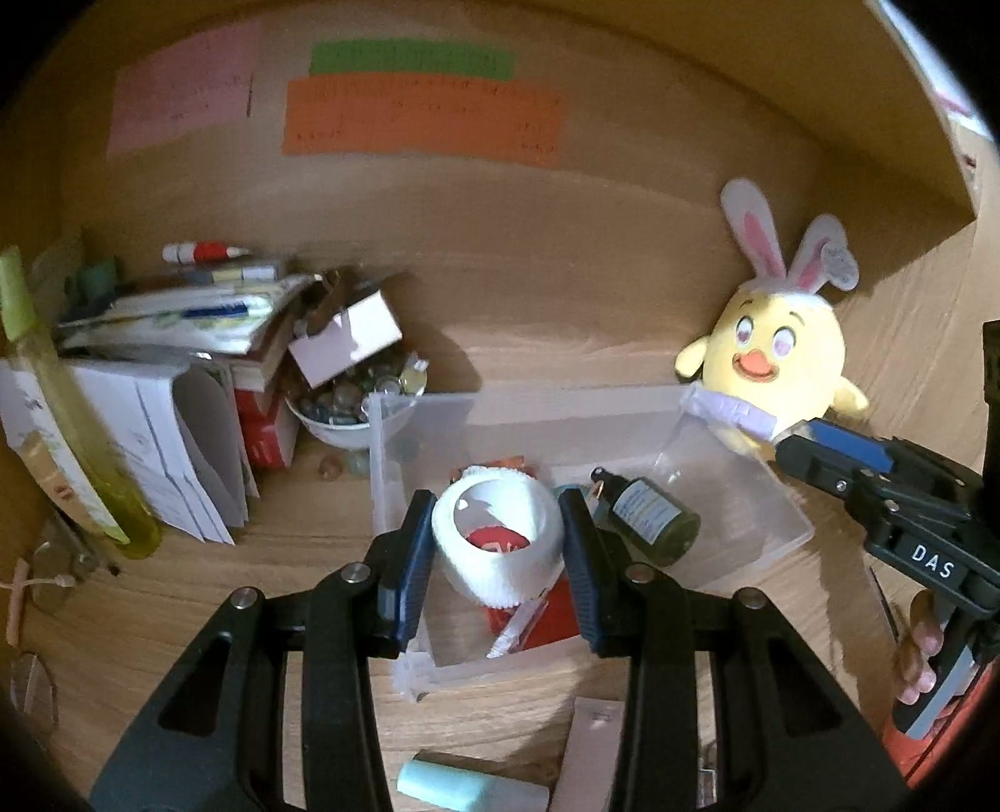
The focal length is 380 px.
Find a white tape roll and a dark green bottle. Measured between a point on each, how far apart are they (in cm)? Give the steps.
White tape roll: at (487, 497), depth ≈ 11.6 cm
Dark green bottle: at (647, 517), depth ≈ 21.7 cm
Difference across the image ≈ 10.3 cm
Depth difference = 21.7 − 11.6 = 10.1 cm
Total distance = √(difference across the image² + depth difference²) = √(10.3² + 10.1²) = 14.4 cm
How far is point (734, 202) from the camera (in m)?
0.278
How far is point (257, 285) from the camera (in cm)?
18.9
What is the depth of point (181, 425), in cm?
13.8
